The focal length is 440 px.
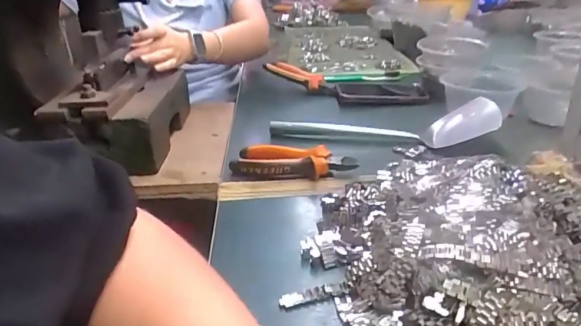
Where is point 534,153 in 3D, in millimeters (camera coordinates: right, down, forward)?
(313, -12, 563)

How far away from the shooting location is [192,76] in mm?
1148

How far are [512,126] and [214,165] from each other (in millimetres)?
441

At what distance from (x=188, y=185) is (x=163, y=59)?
25.7 cm

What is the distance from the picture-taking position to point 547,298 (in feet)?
1.03

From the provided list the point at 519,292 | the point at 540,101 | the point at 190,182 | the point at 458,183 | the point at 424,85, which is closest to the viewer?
the point at 519,292

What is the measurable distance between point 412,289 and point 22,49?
56.5cm

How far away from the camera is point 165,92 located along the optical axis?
2.139 feet

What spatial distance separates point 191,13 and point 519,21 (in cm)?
109.1

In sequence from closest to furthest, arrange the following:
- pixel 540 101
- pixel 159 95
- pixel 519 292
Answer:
pixel 519 292 < pixel 159 95 < pixel 540 101

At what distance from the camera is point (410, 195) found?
428mm

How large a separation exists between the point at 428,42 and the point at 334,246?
60.5cm

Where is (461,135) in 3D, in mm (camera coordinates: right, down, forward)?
(212, -34, 548)

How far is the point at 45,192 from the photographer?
0.23m

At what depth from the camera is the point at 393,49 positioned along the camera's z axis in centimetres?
124.9

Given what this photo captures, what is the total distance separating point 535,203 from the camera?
1.321 ft

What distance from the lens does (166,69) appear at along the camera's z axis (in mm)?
736

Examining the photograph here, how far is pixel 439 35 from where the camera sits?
0.88m

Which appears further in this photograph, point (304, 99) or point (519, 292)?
point (304, 99)

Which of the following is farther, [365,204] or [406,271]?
[365,204]

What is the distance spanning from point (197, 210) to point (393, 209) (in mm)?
259

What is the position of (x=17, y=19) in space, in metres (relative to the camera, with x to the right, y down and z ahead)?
(-0.338, -0.177, 0.544)

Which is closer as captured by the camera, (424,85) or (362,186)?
(362,186)
